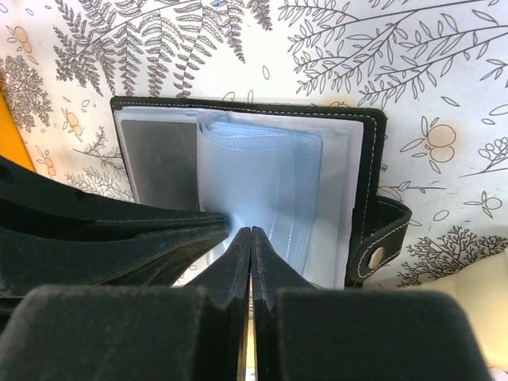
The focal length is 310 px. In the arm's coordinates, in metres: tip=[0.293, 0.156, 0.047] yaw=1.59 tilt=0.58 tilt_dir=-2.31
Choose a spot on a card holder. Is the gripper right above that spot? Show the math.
Card holder: pixel (304, 163)
Where the gripper would land: (271, 211)
Gap right in the picture ≈ 0.017 m
Gap up in the picture ≈ 0.032 m
Picture right, in the arm's axes = (cos(yaw), sin(yaw)) = (cos(1.59), sin(1.59)) = (-0.019, 1.000)
Picture up, in the arm's axes = (-sin(yaw), cos(yaw)) = (-1.000, -0.019)
Move = gap right × picture right + gap up × picture up = 0.017 × (-0.019, 1.000) + 0.032 × (-1.000, -0.019) = (-0.032, 0.016) m
Target = tip + move = (0.293, 0.156) + (-0.032, 0.016) = (0.261, 0.172) m
Distance to move = √((-0.032)² + 0.016²) = 0.036 m
Lined up (within 0.02 m)? 0.036 ≥ 0.02, so no
